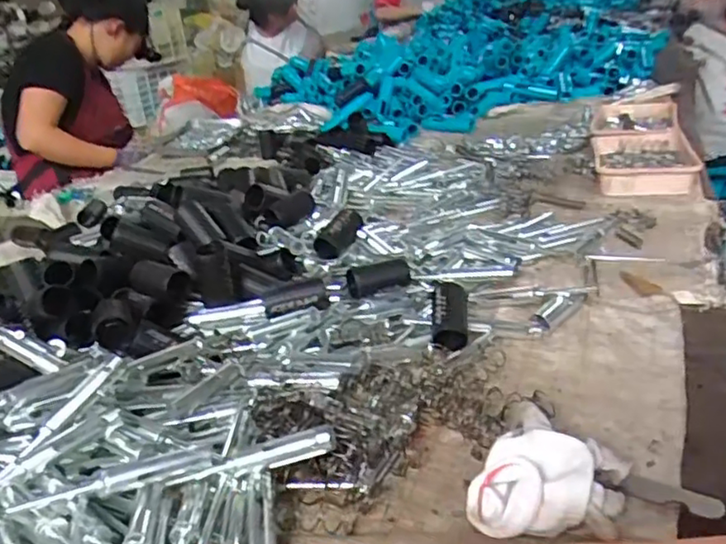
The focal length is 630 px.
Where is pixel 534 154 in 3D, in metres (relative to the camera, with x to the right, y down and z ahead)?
(0.301, -0.207, 1.103)

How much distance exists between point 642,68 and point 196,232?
4.299ft

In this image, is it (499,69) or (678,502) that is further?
(499,69)

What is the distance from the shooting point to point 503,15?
2614 mm

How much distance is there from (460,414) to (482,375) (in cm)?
7.3

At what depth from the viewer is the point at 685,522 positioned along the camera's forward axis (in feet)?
1.311

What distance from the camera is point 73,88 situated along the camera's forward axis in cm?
173.4

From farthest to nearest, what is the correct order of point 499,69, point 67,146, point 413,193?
1. point 67,146
2. point 499,69
3. point 413,193

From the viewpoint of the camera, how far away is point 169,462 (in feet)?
1.448

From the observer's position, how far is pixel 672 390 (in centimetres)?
51.9

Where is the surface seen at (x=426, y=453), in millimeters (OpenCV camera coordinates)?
(50, 143, 496)

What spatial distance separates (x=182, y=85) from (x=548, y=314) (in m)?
2.323

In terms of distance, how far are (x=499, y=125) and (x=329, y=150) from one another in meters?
0.393

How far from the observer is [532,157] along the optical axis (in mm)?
1087

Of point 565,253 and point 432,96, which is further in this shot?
point 432,96

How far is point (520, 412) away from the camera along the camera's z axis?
0.461 metres

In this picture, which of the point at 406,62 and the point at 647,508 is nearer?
the point at 647,508

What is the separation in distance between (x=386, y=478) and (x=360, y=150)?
0.796 metres

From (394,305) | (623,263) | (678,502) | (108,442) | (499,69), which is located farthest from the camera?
(499,69)

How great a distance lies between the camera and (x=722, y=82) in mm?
1702

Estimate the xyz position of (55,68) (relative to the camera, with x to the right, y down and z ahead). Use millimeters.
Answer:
(-821, -544, 1680)

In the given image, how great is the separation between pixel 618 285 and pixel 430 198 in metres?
0.364

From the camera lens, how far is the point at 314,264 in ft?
2.291
